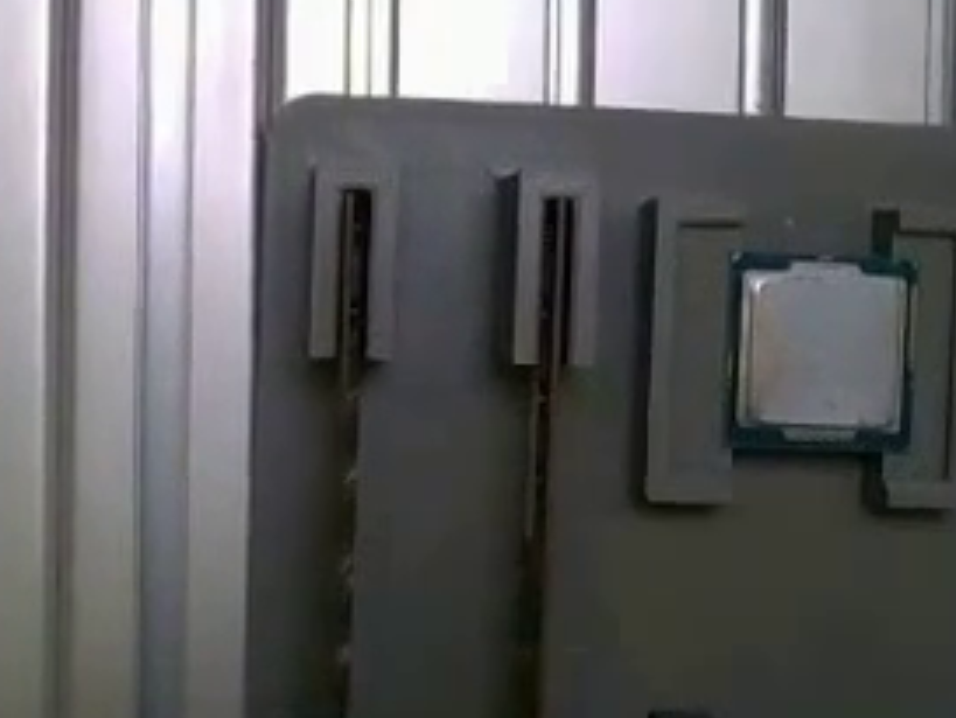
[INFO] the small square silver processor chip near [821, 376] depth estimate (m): 0.259
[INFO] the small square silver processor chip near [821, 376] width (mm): 33
